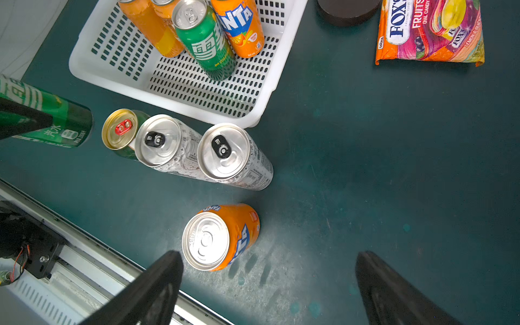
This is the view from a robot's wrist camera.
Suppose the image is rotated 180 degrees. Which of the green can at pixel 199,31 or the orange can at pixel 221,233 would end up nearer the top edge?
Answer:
The orange can.
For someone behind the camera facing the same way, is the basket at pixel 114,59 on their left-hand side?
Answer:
Yes.
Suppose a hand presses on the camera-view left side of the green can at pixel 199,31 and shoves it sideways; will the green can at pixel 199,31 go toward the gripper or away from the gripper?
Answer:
Toward the gripper.
